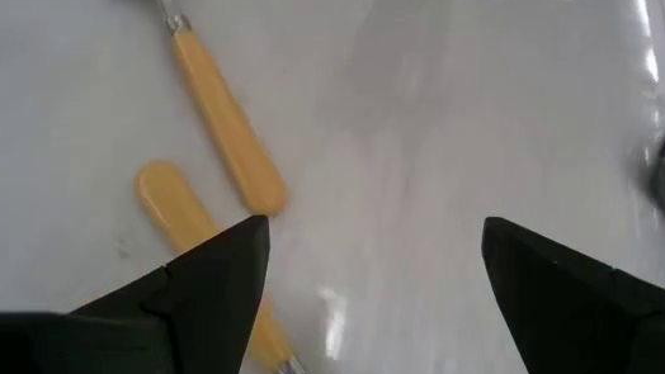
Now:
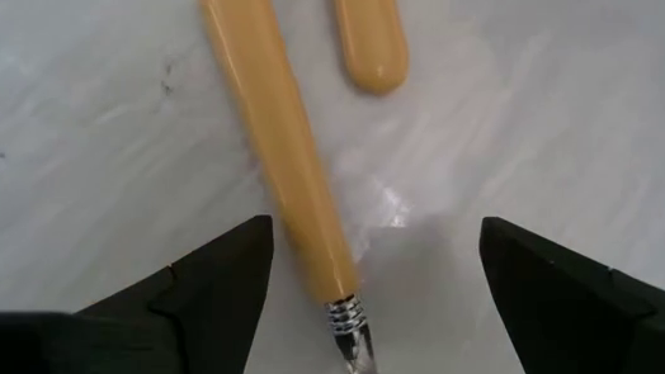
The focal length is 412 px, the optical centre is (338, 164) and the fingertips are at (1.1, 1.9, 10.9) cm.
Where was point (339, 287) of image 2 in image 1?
[280, 355]
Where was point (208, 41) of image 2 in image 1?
[146, 213]
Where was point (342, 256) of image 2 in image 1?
[278, 335]
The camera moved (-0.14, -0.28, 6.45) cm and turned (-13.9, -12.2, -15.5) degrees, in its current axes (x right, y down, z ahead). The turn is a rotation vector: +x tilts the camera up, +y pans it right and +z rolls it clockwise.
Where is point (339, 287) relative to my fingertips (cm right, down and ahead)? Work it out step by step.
Match in image 1: (280, 355)
Lens distortion: small
Corrected for the turn = (280, 355) rotated by (13.9, 12.2, 15.5) degrees = (337, 234)
Disparity in y = 234 - 287 = -53 px
Pixels from centre = 234 - 164 = 70 px
Depth = (focal length * move down - pixels from centre * move ahead) / disparity = (412 * (-0.28) - 70 * 6.45) / (-53) = (-115.36 - 451.5) / (-53) = -566.86 / (-53) = 10.7 cm
Right of the camera = (x - centre x) * depth / focal length = (339 - 338) * 10.7 / 412 = 0.0 cm
Down from the camera = (y - centre y) * depth / focal length = (287 - 164) * 10.7 / 412 = 3.2 cm
Offset = (right, down, depth) - fingertips = (0.0, 3.2, 10.7) - (1.1, 1.9, 10.9) = (-1.1, 1.3, -0.2) cm
Between the fingers? maybe
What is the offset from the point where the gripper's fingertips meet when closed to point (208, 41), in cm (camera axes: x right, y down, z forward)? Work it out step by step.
Match in image 1: (146, 213)
Lens distortion: small
Corrected for the turn = (146, 213) rotated by (13.9, 12.2, 15.5) degrees = (249, 75)
Disparity in x = 249 - 208 = 41 px
Pixels from centre = 249 - 338 = -89 px
Depth = (focal length * move right - pixels from centre * move ahead) / disparity = (412 * (-0.14) - (-89) * 6.45) / 41 = (-57.68 - (-574.05)) / 41 = 516.37 / 41 = 12.6 cm
Right of the camera = (x - centre x) * depth / focal length = (208 - 338) * 12.6 / 412 = -4.0 cm
Down from the camera = (y - centre y) * depth / focal length = (41 - 164) * 12.6 / 412 = -3.8 cm
Offset = (right, down, depth) - fingertips = (-4.0, -3.8, 12.6) - (1.1, 1.9, 10.9) = (-5.1, -5.7, 1.7) cm
Between the fingers? no
